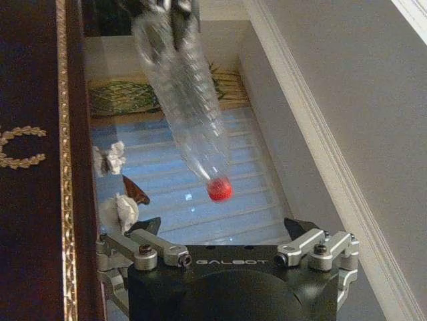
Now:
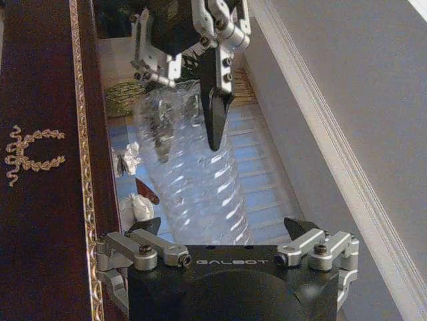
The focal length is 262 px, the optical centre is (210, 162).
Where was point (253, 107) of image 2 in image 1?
[246, 110]
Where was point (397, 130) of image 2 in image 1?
[386, 135]
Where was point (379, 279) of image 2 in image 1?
[367, 281]
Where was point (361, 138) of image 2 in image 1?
[352, 142]
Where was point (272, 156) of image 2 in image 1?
[264, 158]
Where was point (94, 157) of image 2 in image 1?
[75, 156]
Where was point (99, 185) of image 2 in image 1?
[79, 184]
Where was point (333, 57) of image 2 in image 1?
[325, 61]
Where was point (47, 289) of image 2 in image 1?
[20, 289]
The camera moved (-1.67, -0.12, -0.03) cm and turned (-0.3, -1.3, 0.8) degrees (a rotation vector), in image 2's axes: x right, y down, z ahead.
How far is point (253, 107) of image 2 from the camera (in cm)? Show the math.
Same point in image 1: (246, 110)
Lens distortion: small
Corrected for the turn = (246, 110) rotated by (0.3, 1.3, -0.8) degrees = (251, 108)
Shift in x = 251 - 253 = -2 px, too small to triangulate
Depth ≈ 343.7 cm
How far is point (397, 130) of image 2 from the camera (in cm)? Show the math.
Same point in image 1: (386, 135)
Lens distortion: small
Corrected for the turn = (386, 135) rotated by (0.3, 1.3, -0.8) degrees = (394, 131)
Shift in x = 394 - 397 = -3 px, too small to triangulate
Depth ≈ 176.4 cm
